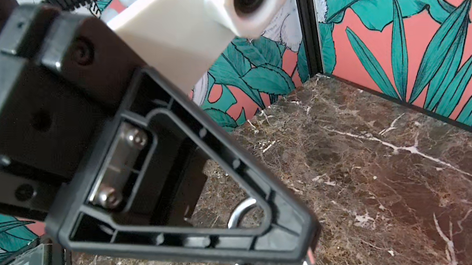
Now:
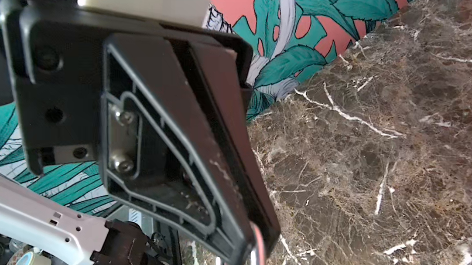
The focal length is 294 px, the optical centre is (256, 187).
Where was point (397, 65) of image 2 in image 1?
[294, 132]
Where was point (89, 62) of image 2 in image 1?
moved
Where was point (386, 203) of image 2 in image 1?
hidden
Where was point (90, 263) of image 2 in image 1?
out of view
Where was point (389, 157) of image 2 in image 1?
hidden
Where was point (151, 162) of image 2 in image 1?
moved
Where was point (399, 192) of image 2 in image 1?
hidden
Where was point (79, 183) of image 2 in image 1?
out of view
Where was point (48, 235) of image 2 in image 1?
out of view
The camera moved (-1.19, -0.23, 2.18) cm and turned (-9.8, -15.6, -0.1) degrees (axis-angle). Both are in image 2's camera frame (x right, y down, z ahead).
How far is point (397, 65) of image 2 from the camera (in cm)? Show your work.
Same point in image 1: (294, 132)
Lens distortion: small, but non-square pixels can throw off triangulation
Depth ≈ 54.5 cm
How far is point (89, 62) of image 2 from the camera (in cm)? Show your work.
Same point in image 1: it moved, so can't triangulate
Depth ≈ 10.3 cm
